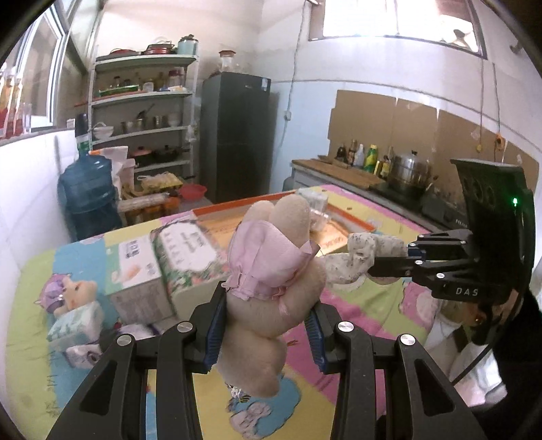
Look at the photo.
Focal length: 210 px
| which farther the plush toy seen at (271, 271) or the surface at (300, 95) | surface at (300, 95) |
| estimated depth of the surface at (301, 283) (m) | 0.092 |
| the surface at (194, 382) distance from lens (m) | 0.146 |
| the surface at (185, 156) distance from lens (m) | 1.912 |
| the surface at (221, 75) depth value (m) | 1.556 |
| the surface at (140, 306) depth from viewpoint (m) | 0.176 |
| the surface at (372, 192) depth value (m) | 1.026 |
